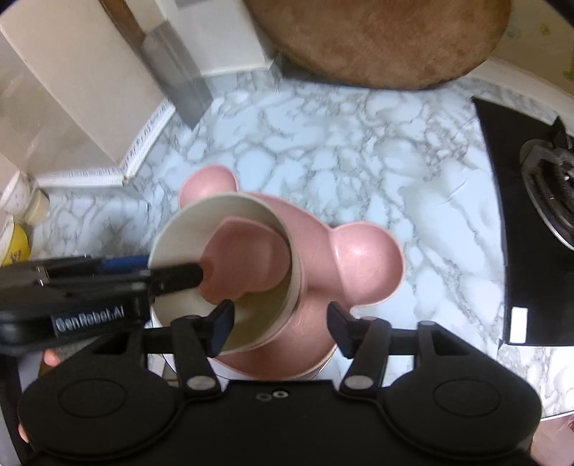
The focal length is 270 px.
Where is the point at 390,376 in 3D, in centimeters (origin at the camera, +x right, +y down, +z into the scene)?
(10.3, 12.6, 21.7)

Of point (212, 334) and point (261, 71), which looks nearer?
point (212, 334)

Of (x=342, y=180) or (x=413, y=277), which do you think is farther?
(x=342, y=180)

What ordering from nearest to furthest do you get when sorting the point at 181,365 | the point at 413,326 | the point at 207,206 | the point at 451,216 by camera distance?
the point at 181,365, the point at 207,206, the point at 413,326, the point at 451,216

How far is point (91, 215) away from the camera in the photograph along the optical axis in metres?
0.411

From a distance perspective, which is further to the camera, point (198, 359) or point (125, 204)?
point (125, 204)

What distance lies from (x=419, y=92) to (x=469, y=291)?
1.123 feet

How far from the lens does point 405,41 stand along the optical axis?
27.6cm

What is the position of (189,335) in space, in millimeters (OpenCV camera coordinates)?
(-31, 30, 81)

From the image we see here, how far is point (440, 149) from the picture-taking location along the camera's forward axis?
1.027 ft

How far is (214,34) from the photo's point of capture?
13.14 inches

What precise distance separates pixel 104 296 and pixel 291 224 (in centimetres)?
18.0

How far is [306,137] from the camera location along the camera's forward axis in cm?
36.5

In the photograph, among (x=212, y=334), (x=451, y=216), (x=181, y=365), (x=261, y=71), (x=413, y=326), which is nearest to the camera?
(x=181, y=365)

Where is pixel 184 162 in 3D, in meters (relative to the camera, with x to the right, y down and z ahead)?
(-0.157, -0.132, 0.399)

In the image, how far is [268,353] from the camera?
222 mm

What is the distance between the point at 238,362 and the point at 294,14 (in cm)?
43.6

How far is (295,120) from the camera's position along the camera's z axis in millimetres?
385

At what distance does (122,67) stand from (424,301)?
0.490 meters

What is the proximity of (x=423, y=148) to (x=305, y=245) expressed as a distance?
23.3 centimetres

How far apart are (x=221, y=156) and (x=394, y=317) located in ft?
1.061

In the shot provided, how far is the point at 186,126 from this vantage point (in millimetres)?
425

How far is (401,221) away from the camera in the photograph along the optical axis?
0.935 feet
